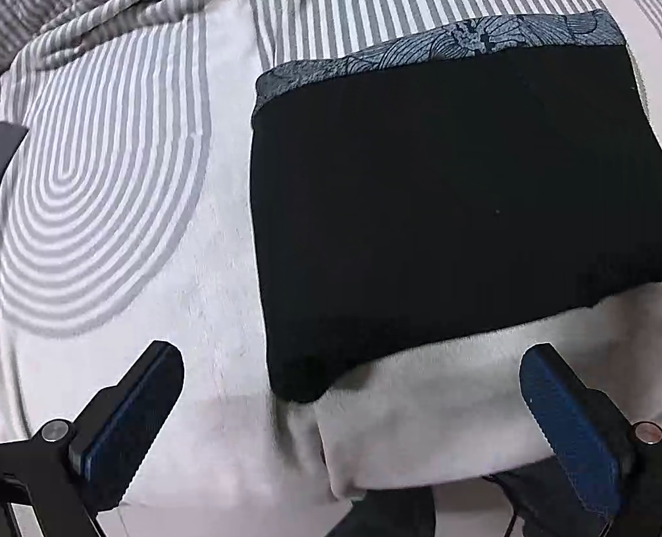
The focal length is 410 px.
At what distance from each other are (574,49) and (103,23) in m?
0.476

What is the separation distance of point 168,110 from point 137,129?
3.6 cm

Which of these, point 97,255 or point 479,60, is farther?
point 97,255

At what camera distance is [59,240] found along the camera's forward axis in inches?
12.72

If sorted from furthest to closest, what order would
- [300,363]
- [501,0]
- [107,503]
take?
1. [501,0]
2. [300,363]
3. [107,503]

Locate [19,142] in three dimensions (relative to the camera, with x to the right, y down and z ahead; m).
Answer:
(-0.363, -0.134, 0.350)

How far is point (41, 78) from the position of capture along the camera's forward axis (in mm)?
369

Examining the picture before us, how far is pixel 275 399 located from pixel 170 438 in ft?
0.304

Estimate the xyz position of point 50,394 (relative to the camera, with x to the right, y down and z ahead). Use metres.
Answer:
(-0.250, 0.120, 0.288)

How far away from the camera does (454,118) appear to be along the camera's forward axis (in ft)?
0.705

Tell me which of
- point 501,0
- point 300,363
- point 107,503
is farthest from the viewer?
point 501,0

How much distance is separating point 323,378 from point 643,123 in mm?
259

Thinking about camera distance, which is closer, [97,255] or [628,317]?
[628,317]

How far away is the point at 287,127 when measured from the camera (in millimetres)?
233

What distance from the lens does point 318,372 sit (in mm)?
218

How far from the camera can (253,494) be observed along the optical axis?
0.266 metres

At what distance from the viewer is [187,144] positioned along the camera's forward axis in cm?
32.2

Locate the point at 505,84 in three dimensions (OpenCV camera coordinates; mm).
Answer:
(106, -110, 211)

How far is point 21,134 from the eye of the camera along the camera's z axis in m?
0.350

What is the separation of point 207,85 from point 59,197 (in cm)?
18.5

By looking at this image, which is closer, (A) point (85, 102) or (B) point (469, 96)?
(B) point (469, 96)

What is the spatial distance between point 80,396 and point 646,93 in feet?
1.850

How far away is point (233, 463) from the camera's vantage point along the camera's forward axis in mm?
265
